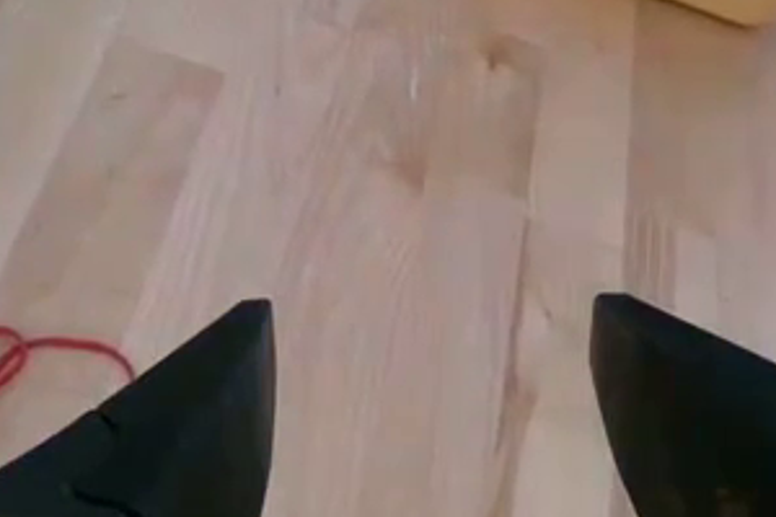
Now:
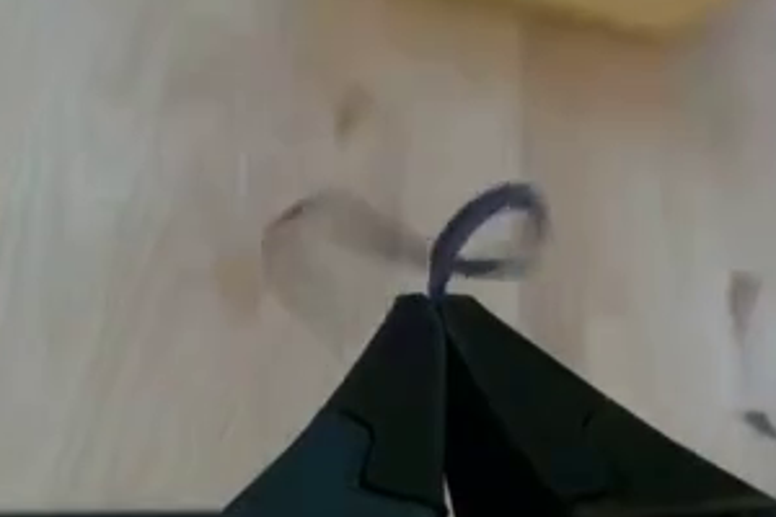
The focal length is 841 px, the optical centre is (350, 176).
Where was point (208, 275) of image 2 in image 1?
[386, 160]
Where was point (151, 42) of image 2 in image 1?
out of view
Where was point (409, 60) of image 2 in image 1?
[543, 23]
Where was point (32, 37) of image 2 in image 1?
out of view
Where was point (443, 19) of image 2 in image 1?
out of view
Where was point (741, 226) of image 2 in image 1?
out of view
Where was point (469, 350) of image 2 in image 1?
on the gripper
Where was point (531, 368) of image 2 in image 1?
on the gripper
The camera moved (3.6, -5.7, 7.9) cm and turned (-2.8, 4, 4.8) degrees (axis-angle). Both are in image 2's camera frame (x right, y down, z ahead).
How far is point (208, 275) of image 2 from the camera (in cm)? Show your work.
Same point in image 1: (386, 160)
Lens distortion: small
With the camera's turn undone = (386, 160) rotated by (2.8, -4, -4.8) degrees = (324, 118)
Parallax in y = 118 - 275 = -157 px
Pixels from centre = 118 - 176 = -58 px
Depth = (focal length * move down - pixels from centre * move ahead) / parallax = (841 * (-5.7) - (-58) * 7.9) / (-157) = (-4793.7 - (-458.2)) / (-157) = -4335.5 / (-157) = 27.6 cm
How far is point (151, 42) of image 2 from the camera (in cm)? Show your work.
Same point in image 1: out of view, so can't triangulate
Depth by eye ≈ 31.2 cm
